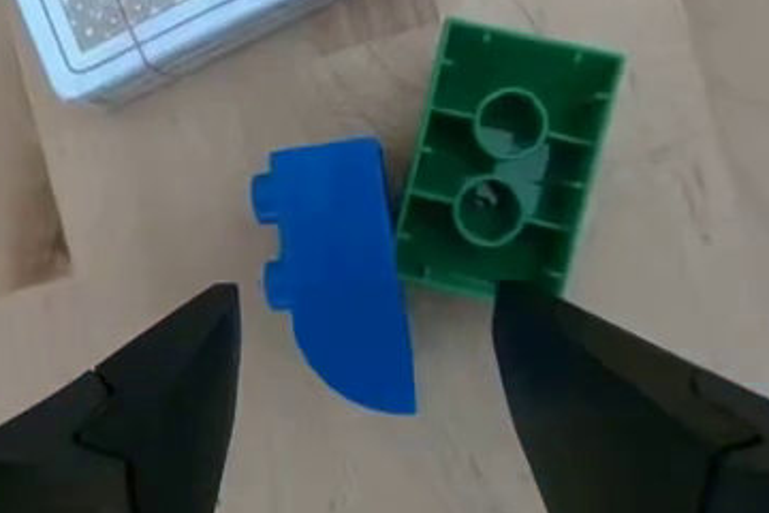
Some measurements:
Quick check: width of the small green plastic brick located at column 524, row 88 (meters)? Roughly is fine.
0.03 meters

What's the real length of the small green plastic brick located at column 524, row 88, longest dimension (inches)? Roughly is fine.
2 inches

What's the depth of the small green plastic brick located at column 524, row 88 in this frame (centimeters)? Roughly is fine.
12 centimeters

